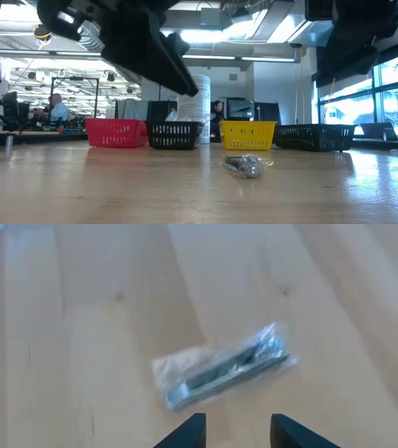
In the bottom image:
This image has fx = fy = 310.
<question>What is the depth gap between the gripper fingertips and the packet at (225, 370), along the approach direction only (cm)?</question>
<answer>Approx. 7.9 centimetres.</answer>
